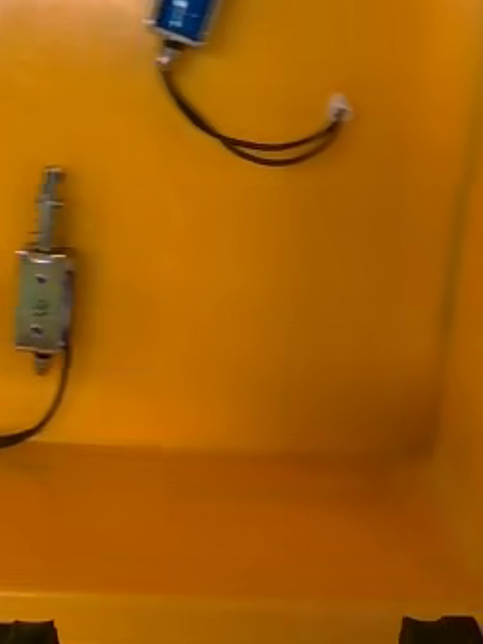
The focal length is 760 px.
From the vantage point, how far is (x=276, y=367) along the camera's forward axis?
0.236 metres

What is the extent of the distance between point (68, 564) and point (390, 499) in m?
0.098

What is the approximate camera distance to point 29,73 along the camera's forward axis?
0.676 ft

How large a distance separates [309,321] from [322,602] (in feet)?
0.268

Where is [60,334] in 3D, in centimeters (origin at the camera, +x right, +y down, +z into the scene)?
(-5.2, 0.4, 21.8)

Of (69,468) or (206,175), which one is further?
(69,468)

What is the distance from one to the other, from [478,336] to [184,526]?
9.8 cm

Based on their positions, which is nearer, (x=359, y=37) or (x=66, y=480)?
(x=359, y=37)

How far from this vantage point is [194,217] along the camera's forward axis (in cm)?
22.0

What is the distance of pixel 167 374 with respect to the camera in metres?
0.236

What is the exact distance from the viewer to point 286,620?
0.188m

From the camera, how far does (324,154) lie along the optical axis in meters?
0.215

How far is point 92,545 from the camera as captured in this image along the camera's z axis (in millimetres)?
204

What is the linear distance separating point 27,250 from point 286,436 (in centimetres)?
9.9

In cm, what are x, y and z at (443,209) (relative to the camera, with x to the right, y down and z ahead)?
(5.9, -3.3, 22.1)

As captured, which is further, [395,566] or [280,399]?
[280,399]

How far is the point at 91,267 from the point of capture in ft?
0.737

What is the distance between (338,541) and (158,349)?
77 mm

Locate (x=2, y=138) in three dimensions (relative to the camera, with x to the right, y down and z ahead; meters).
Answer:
(-0.068, -0.052, 0.212)

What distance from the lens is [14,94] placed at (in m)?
0.208
